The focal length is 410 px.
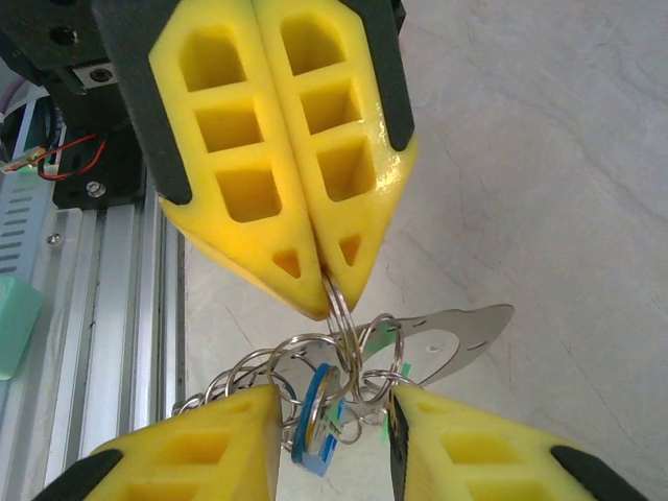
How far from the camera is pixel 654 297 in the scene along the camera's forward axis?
0.961 feet

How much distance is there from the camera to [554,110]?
390mm

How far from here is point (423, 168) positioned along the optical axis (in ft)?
1.159

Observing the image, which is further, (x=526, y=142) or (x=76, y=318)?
(x=526, y=142)

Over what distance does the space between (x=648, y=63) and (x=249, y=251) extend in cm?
53.0

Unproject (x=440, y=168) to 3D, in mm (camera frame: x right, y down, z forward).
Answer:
(96, -72, 353)

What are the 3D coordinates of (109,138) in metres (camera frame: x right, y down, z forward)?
(-0.188, -0.097, 0.348)

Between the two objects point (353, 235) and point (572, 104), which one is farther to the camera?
point (572, 104)

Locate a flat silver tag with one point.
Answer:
[459,334]

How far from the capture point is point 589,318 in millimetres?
285

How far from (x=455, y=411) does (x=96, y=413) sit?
0.839ft

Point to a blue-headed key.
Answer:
(316, 428)

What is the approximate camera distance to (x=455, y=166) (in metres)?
0.355

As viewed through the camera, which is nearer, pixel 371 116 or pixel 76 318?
pixel 371 116

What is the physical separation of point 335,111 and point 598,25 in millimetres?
533

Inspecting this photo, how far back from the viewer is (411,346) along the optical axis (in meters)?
0.275

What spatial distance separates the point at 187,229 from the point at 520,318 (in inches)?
10.58

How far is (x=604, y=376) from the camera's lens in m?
0.266

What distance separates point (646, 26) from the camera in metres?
0.457
